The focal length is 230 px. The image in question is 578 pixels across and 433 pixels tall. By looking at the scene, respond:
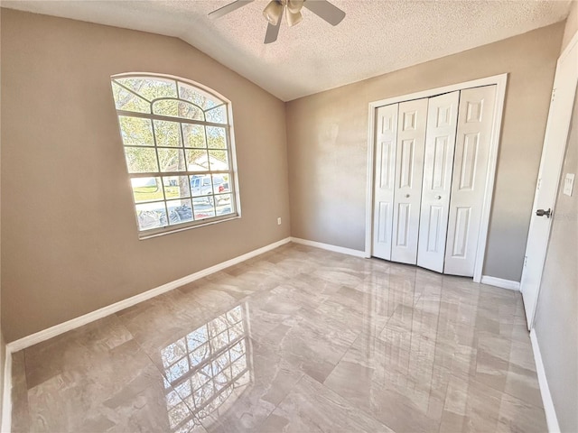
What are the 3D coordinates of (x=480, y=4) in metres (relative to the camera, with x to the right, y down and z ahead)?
(1.50, -1.66, 1.84)

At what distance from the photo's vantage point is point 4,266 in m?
1.80

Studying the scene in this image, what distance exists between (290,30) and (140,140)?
1.88 m

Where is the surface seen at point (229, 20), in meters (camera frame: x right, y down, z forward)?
(-0.56, -1.86, 2.22)

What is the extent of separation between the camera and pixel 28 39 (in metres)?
1.79

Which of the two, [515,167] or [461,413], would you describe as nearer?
[461,413]

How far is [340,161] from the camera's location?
138 inches

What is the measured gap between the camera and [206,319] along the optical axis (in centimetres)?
220

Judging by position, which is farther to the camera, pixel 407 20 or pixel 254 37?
pixel 254 37

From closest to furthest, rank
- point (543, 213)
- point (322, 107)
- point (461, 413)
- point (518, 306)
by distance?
point (461, 413), point (543, 213), point (518, 306), point (322, 107)

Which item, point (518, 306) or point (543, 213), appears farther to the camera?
point (518, 306)

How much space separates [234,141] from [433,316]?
9.97 feet

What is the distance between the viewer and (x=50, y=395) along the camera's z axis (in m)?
1.48

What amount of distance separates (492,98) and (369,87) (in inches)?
51.5

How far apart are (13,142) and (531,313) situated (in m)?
4.23

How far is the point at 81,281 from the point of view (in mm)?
2158

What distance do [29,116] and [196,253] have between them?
190 centimetres

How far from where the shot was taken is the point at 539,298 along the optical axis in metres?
1.73

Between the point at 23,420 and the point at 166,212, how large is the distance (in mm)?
1843

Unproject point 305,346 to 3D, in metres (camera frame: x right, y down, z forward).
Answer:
(0.13, 1.00, 1.81)

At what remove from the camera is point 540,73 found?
82.6 inches

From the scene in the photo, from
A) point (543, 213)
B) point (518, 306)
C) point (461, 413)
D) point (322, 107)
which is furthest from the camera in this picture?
point (322, 107)

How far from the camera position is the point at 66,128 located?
1991 mm
